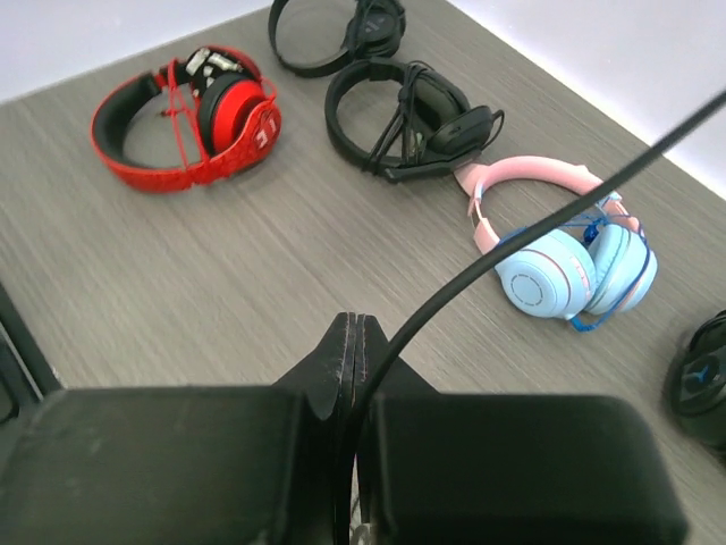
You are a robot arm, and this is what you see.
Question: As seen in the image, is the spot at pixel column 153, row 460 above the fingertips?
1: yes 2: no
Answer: 2

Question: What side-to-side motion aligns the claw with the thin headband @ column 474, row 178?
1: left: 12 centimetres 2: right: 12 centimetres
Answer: 2

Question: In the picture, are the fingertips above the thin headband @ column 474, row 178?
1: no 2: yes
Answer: 1

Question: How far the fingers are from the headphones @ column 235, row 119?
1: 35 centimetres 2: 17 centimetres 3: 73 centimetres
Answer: 1

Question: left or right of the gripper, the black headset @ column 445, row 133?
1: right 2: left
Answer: 1

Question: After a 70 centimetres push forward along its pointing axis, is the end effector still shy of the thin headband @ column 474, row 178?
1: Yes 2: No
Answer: 2

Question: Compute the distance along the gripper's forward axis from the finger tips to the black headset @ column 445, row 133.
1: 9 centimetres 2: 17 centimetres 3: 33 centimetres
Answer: 3

